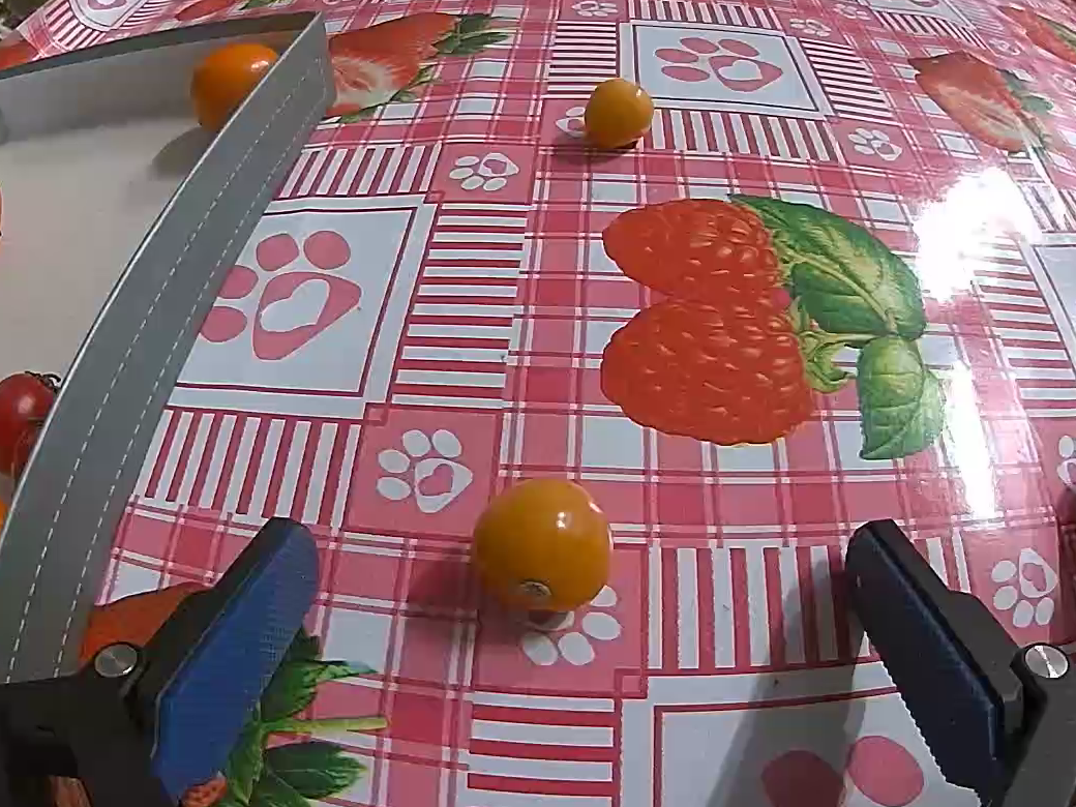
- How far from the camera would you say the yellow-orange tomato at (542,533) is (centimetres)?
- 9.6 cm
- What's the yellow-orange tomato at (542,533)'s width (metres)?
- 0.022 m
